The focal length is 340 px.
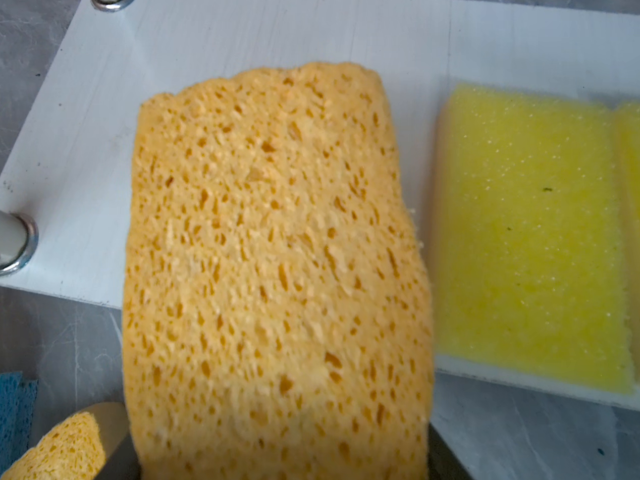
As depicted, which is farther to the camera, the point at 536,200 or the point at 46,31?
the point at 46,31

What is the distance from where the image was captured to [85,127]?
176 mm

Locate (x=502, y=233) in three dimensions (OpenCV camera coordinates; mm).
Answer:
(74, -3, 146)

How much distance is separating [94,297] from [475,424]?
8.43 inches

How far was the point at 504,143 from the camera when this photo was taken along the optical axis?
0.156 m

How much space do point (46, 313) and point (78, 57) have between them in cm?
15.5

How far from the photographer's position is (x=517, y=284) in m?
0.142

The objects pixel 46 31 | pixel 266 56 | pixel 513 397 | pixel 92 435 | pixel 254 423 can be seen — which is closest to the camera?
pixel 254 423

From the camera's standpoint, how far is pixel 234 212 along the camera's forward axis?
0.243 ft

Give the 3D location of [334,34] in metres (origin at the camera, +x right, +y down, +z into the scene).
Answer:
(0.008, -0.114, 0.196)

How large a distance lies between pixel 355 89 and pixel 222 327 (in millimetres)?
59

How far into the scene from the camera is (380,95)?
0.081m

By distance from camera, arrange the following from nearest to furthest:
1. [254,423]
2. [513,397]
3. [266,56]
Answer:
[254,423]
[266,56]
[513,397]

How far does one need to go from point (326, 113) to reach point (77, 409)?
9.02 inches

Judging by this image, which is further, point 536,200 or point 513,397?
point 513,397

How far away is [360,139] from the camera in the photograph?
3.06 inches

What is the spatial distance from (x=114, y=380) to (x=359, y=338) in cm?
20.1

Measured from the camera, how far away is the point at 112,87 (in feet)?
0.601

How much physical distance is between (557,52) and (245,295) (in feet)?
0.733

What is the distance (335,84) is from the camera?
0.080 m

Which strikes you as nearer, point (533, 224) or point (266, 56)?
point (533, 224)

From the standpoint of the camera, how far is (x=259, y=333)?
0.070m

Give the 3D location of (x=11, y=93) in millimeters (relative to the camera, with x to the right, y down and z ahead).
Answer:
(-257, -114, 255)
